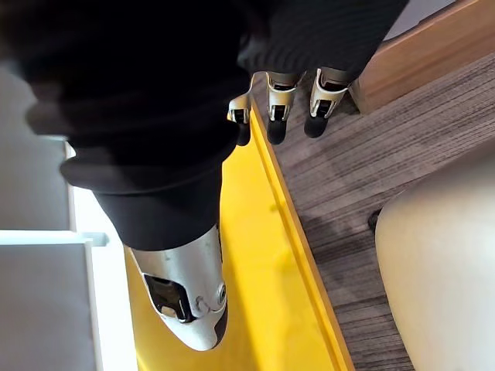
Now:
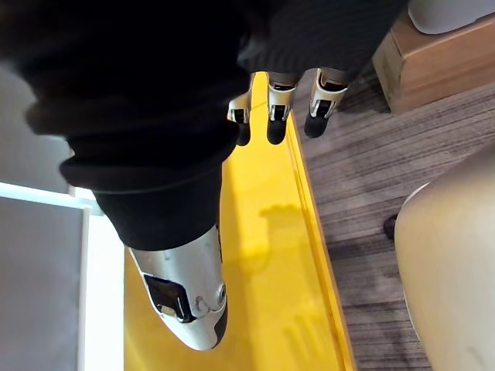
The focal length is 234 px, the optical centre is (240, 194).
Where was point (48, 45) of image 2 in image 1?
on the gripper
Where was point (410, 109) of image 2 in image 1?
[377, 108]
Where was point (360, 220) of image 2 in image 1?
[345, 220]
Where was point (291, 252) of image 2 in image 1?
[276, 266]
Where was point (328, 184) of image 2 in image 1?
[311, 189]
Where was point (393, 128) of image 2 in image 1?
[364, 128]
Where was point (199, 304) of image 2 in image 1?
on the gripper
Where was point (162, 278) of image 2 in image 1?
on the gripper
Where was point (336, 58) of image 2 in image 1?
on the gripper
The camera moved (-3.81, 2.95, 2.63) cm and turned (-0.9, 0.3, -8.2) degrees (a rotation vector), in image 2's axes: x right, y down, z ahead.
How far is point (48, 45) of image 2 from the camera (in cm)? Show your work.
Match in image 1: it moves with the camera, so can't triangulate
Depth ≈ 3.5 cm
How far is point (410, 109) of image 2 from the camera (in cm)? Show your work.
Match in image 1: (377, 108)
Lens distortion: small
Corrected for the turn = (377, 108) rotated by (0.9, -0.3, 8.2) degrees = (387, 125)
Disparity in x = 387 - 410 = -23 px
Pixels from centre = 387 - 240 = 147 px
Depth = (focal length × move right - pixels from centre × move ahead) / disparity = (234 × (-3.81) - 147 × 2.63) / (-23) = (-891.54 - 386.61) / (-23) = -1278.15 / (-23) = 55.6 cm
